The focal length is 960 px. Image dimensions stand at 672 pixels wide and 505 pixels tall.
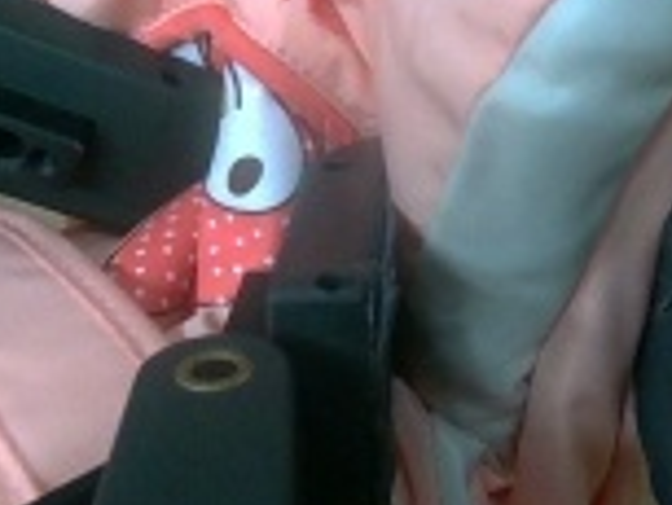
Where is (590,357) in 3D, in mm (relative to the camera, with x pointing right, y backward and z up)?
(23, -87, -10)

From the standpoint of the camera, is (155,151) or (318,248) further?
(155,151)

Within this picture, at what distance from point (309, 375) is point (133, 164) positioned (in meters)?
0.04

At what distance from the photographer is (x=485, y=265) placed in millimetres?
82

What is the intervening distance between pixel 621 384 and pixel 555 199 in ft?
0.07

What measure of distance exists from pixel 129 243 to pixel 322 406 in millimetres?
35

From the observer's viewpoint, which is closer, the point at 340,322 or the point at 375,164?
the point at 340,322

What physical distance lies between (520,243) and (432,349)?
0.01 m

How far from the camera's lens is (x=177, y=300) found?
0.319 ft

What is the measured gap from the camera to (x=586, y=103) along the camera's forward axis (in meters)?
0.07

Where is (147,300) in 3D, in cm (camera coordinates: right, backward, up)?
(-1.8, -9.7, -0.5)

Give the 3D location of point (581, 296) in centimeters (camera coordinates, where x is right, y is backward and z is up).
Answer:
(2.2, -8.5, -0.4)

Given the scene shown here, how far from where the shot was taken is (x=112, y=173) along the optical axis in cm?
10.1

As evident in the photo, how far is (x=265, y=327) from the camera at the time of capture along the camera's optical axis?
79mm

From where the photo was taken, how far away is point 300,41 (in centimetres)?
9.8

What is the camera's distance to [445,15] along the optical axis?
0.244 ft

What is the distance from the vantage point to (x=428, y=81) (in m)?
0.08

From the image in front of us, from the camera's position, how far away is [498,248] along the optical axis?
81 millimetres

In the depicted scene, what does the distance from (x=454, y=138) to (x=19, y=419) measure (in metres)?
0.04

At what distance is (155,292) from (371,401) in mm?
32
